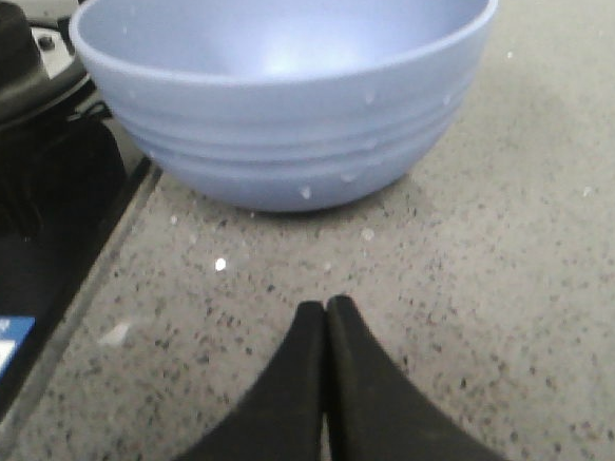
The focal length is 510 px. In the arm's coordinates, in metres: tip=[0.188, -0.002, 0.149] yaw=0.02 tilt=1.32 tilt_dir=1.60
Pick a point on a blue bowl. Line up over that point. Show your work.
Blue bowl: at (287, 81)
Going straight down, the gripper lands at: (338, 421)
Offset right in the image ≈ -0.008 m
Offset up in the image ≈ 0.047 m
Image right, in the arm's axes = (cos(yaw), sin(yaw)) = (cos(0.02), sin(0.02)) = (1.000, 0.020)
Image up, in the arm's axes = (-sin(yaw), cos(yaw)) = (-0.020, 1.000)
Move = offset right * image right + offset up * image up = -0.008 * (1.000, 0.020) + 0.047 * (-0.020, 1.000) = (-0.009, 0.047) m
Target = tip + move = (0.188, -0.002) + (-0.009, 0.047) = (0.179, 0.045) m
Distance to move = sqrt((-0.009)^2 + 0.047^2) = 0.048 m
Already lined up (within 0.02 m)? 0.048 >= 0.02, so no
